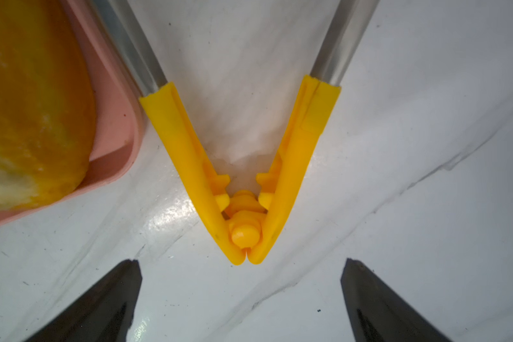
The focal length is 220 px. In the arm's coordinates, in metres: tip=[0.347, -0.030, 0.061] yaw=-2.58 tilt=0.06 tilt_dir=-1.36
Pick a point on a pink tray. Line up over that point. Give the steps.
Pink tray: pixel (119, 131)
Going straight down, the gripper lands at: (241, 234)
Offset right in the picture ≈ -0.066 m
Offset up in the picture ≈ 0.046 m
Picture right, in the arm's axes = (cos(yaw), sin(yaw)) = (cos(-2.58), sin(-2.58)) = (-0.846, -0.533)
Picture up, in the arm's axes = (-sin(yaw), cos(yaw)) = (0.533, -0.846)
Move = offset right × picture right + offset up × picture up = -0.066 × (-0.846, -0.533) + 0.046 × (0.533, -0.846) = (0.080, -0.004) m
Goal = tip + move = (0.347, -0.030) + (0.080, -0.004) = (0.427, -0.034) m
Length of the move = √(0.080² + (-0.004)²) = 0.080 m
Lined up before moving (within 0.02 m)? 0.080 ≥ 0.02, so no
